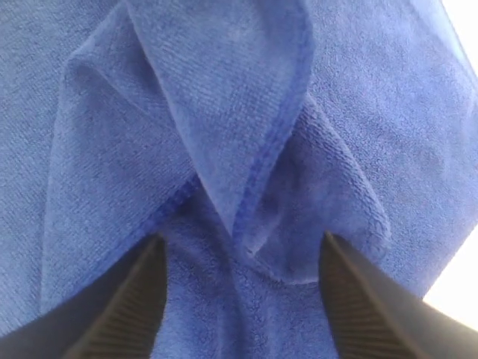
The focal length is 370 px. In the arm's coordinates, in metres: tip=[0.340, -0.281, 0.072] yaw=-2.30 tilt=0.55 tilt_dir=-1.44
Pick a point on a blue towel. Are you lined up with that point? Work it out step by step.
Blue towel: pixel (173, 143)
Spot straight below the gripper: (209, 242)
Offset right in the picture: about -0.016 m
Offset up in the picture: about 0.041 m
Picture right, in the arm's axes = (cos(yaw), sin(yaw)) = (cos(-2.30), sin(-2.30)) = (-0.666, -0.746)
Picture up, in the arm's axes = (-sin(yaw), cos(yaw)) = (0.746, -0.666)
Move = offset right * picture right + offset up * picture up = -0.016 * (-0.666, -0.746) + 0.041 * (0.746, -0.666) = (0.041, -0.015) m
New position = tip + move = (0.340, -0.281) + (0.041, -0.015) = (0.381, -0.296) m
Distance to move = sqrt(0.041^2 + (-0.015)^2) = 0.044 m
Lined up (within 0.02 m)? 0.044 >= 0.02, so no
